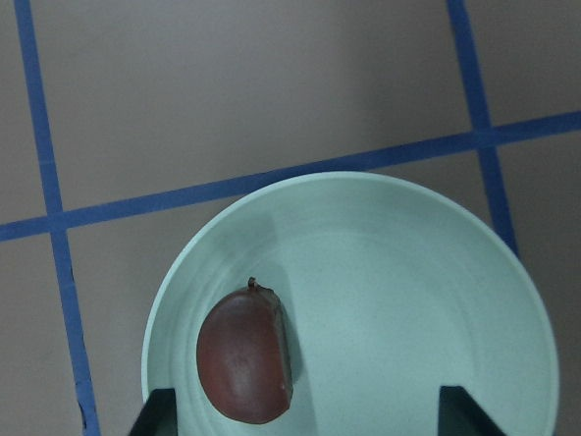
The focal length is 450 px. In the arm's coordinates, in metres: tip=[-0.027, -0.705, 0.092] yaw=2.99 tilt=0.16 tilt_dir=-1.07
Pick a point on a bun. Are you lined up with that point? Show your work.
Bun: at (244, 354)
Where the gripper would land: (308, 348)
Offset right in the image ~ -0.028 m
Offset up in the image ~ 0.005 m
Image right, in the arm's axes = (cos(yaw), sin(yaw)) = (cos(2.99), sin(2.99)) = (-0.989, 0.151)
Image up, in the arm's axes = (-sin(yaw), cos(yaw)) = (-0.151, -0.989)
Move = offset right * image right + offset up * image up = -0.028 * (-0.989, 0.151) + 0.005 * (-0.151, -0.989) = (0.027, -0.009) m
Target = tip + move = (-0.027, -0.705) + (0.027, -0.009) = (0.000, -0.714) m
Length of the move = sqrt(0.027**2 + (-0.009)**2) = 0.028 m
Lined up (within 0.02 m)? 0.028 >= 0.02, so no
